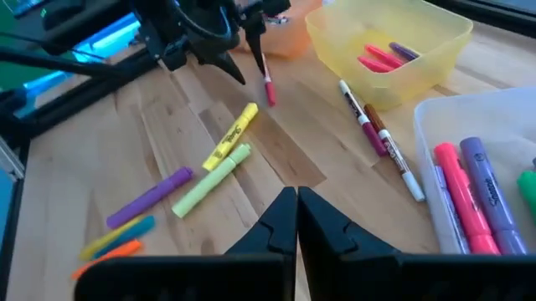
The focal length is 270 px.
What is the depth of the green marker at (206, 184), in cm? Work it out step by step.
True size ≈ 11.9 cm
Edges: (176, 213), (248, 145)
Apparent size = √((248 − 176)² + (213 − 145)²) = 99 px
Depth = focal length × true size / apparent size = 270 × 11.9 / 99 = 32.5 cm
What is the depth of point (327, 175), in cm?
30.6
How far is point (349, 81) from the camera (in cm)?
36.5
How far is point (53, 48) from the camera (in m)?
0.730
